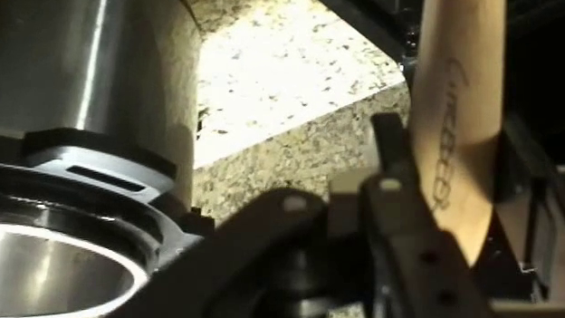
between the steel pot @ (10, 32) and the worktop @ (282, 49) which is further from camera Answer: That's the worktop.
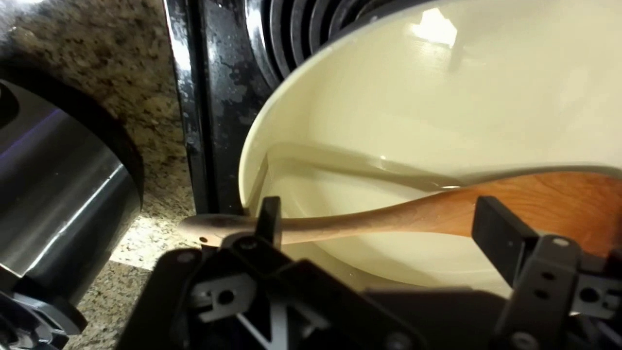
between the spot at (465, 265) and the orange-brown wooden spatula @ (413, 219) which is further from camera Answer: That's the spot at (465, 265).
